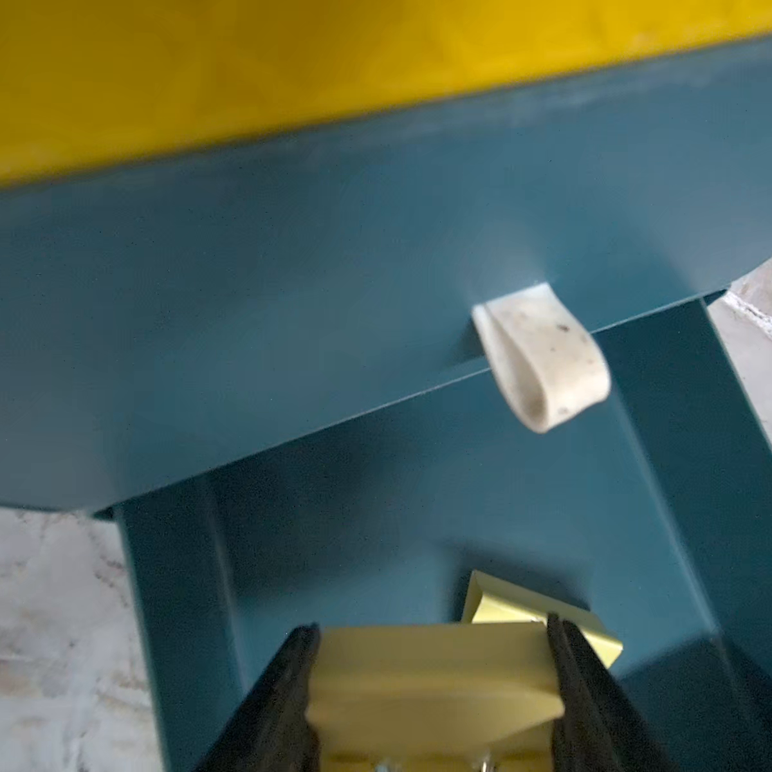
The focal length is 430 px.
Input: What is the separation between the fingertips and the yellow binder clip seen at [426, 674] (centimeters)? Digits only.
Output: 1.8
